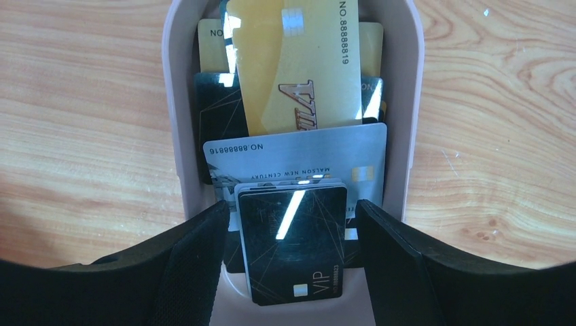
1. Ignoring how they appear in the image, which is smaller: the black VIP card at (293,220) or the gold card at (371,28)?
The gold card.
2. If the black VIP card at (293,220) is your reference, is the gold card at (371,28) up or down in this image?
Up.
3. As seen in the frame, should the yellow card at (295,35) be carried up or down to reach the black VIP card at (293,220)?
Down.
